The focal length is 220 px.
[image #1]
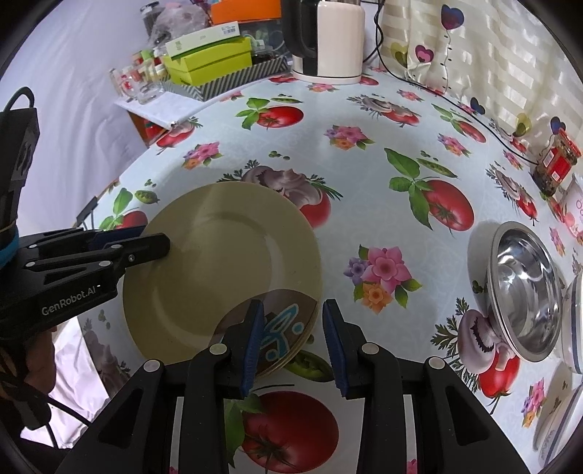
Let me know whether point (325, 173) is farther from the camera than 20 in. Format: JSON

{"value": false}

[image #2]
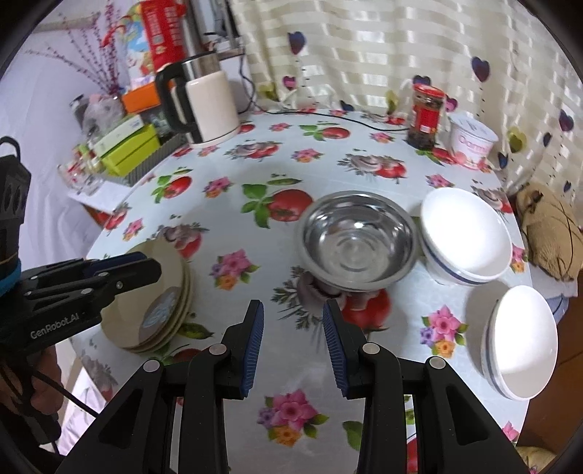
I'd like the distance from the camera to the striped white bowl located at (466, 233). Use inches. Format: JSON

{"value_in": 7.6}

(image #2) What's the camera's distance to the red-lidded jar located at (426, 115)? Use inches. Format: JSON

{"value_in": 12.3}

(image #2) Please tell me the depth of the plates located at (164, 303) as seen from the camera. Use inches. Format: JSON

{"value_in": 8.2}

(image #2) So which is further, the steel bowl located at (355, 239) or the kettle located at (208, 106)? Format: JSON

{"value": "kettle"}

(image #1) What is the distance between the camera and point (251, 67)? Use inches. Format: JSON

{"value_in": 13.5}

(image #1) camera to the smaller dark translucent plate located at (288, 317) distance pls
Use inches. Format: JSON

{"value_in": 4.8}

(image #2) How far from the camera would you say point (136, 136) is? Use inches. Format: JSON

{"value_in": 16.9}

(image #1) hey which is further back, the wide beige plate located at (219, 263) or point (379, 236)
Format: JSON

{"value": "point (379, 236)"}

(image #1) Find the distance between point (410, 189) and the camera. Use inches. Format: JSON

{"value_in": 7.9}

